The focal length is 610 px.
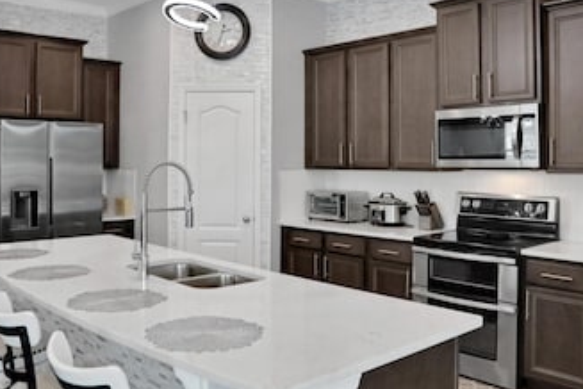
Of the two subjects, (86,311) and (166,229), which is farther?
(166,229)

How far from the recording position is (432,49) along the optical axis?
4.60 metres

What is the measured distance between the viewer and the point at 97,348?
2824 millimetres

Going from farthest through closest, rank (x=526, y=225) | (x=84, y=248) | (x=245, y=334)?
(x=526, y=225), (x=84, y=248), (x=245, y=334)

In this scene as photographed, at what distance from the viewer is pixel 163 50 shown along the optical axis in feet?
17.7

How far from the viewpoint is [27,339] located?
2.07 metres

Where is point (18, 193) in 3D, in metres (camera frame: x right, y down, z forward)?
(-2.25, -0.01, 4.93)

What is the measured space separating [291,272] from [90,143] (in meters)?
2.13

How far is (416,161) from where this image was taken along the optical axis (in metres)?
4.74

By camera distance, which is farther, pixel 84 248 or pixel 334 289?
pixel 84 248

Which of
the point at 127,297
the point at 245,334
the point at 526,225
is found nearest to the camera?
the point at 245,334

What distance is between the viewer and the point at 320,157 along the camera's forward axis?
5430 mm

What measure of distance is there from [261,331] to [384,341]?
39 centimetres

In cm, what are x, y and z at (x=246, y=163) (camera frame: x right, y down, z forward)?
(-39, -27, 524)

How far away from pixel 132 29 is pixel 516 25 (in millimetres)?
3579

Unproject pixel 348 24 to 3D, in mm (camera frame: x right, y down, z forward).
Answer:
(514, -1557, 5519)

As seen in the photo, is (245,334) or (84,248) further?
(84,248)

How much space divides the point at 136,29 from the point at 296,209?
2.35m

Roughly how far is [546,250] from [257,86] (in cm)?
261

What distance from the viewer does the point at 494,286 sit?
12.8 feet

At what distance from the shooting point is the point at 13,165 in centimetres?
489

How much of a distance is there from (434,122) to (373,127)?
1.89 feet

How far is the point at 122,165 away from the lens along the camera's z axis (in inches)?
239
